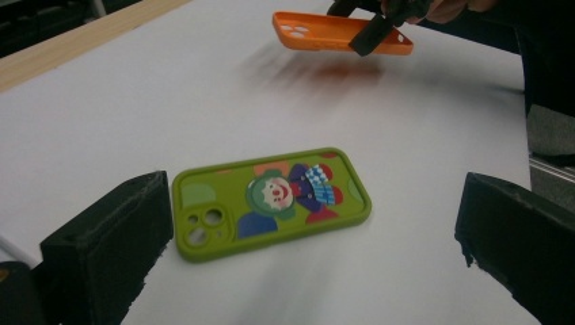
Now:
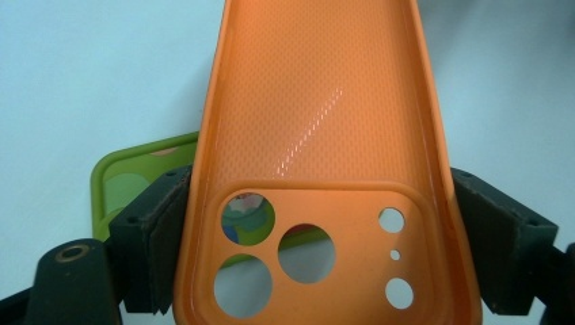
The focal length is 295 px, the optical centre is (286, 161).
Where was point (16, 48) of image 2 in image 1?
[110, 108]
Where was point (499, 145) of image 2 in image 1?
[436, 180]
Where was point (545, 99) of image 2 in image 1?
[459, 156]
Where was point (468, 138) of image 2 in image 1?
[417, 175]
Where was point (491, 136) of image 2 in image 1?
[431, 174]
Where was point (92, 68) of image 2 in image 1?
[165, 123]
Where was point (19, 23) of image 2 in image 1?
[112, 94]
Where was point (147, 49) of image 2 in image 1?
[203, 114]
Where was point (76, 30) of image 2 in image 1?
[153, 100]
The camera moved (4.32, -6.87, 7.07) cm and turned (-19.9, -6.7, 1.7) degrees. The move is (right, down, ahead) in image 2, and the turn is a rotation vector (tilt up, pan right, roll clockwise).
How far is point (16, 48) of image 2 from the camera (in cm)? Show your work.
Same point in image 1: (110, 108)
Lens distortion: small
Corrected for the turn = (110, 108) rotated by (19.9, 6.7, -1.7) degrees = (132, 3)
Shift in x = 132 - 16 = 116 px
Pixels from centre = 132 - 286 = -154 px
Depth = (focal length * move right - pixels from centre * move ahead) / shift = (295 * 4.32 - (-154) * 7.07) / 116 = (1274.4 - (-1088.78)) / 116 = 2363.18 / 116 = 20.4 cm
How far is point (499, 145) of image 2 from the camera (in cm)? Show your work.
Same point in image 1: (436, 180)
Lens distortion: small
Corrected for the turn = (436, 180) rotated by (19.9, 6.7, -1.7) degrees = (490, 67)
Shift in y = 67 - 145 = -78 px
Pixels from centre = 67 - 161 = -94 px
Depth = (focal length * move down - pixels from centre * move ahead) / shift = (295 * (-6.87) - (-94) * 7.07) / (-78) = (-2026.65 - (-664.58)) / (-78) = -1362.07 / (-78) = 17.5 cm
